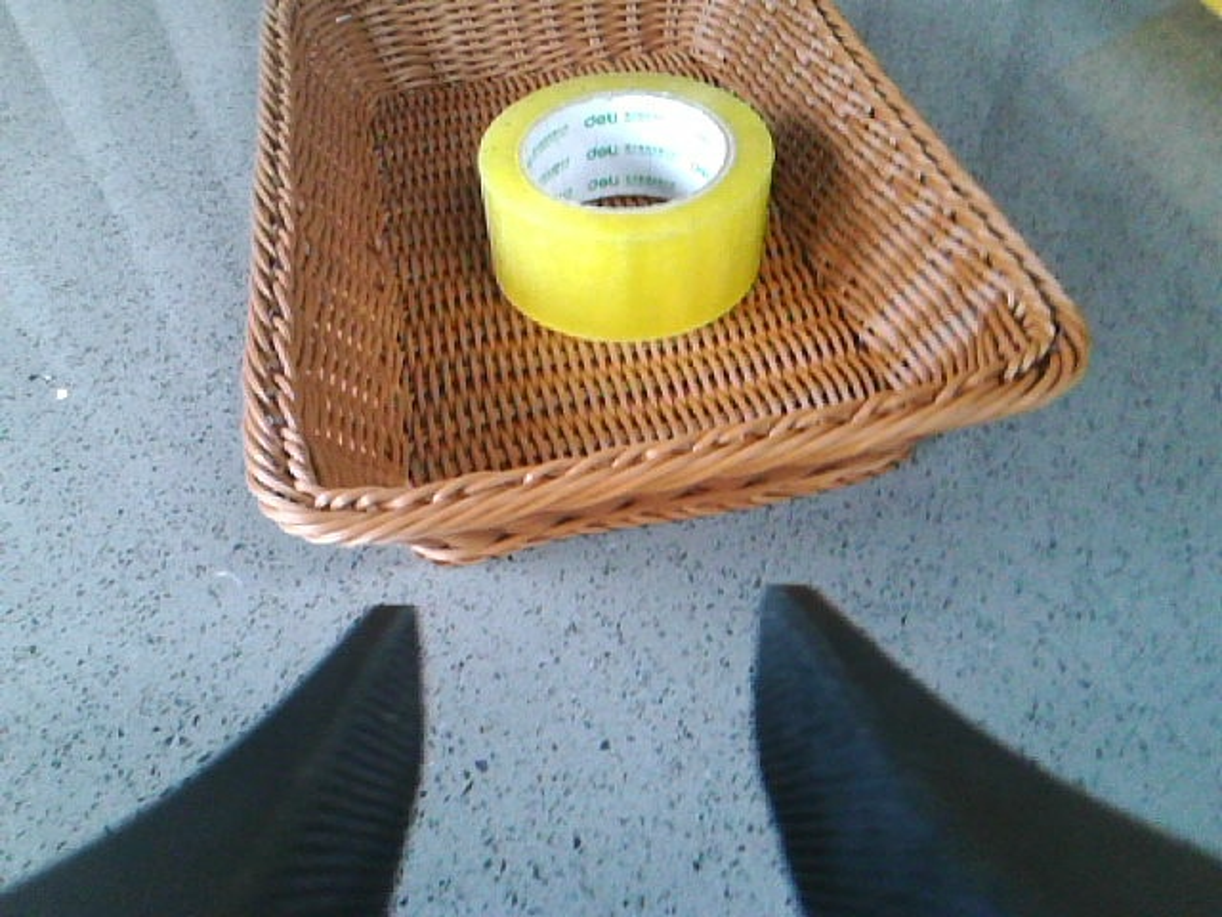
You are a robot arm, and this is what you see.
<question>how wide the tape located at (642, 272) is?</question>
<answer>10.1 cm</answer>
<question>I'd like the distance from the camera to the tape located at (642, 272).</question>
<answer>32.5 cm</answer>
